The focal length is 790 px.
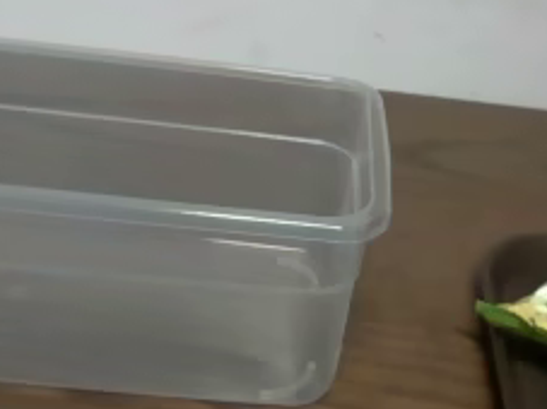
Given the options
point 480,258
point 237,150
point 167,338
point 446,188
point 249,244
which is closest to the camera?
point 249,244

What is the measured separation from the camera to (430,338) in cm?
36.7

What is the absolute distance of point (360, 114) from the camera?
0.357m

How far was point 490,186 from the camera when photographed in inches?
19.57

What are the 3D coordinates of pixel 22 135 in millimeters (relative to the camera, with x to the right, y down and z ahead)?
(-122, -34, 398)

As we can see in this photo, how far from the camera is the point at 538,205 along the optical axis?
1.576 feet

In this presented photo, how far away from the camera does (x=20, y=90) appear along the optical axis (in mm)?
389

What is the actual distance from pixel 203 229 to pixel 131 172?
14.5cm

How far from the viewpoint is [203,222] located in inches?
10.45

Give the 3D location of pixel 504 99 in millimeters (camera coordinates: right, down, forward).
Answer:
(183, -83, 607)

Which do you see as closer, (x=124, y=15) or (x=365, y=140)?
(x=365, y=140)

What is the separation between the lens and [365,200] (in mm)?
294

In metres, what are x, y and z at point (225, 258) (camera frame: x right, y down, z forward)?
(-0.016, 0.019, 0.275)

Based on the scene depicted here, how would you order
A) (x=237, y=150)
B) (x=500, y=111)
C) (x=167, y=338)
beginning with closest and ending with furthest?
(x=167, y=338) → (x=237, y=150) → (x=500, y=111)

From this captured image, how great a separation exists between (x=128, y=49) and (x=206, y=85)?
0.261 m

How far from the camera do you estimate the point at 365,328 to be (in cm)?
37.0

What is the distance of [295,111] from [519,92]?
292mm

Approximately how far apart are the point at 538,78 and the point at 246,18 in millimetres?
229

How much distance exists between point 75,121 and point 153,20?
0.766 ft

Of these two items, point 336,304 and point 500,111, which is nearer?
point 336,304

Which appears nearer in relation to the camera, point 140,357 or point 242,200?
point 140,357

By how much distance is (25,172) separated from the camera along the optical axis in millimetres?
406

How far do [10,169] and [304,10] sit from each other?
0.271 m
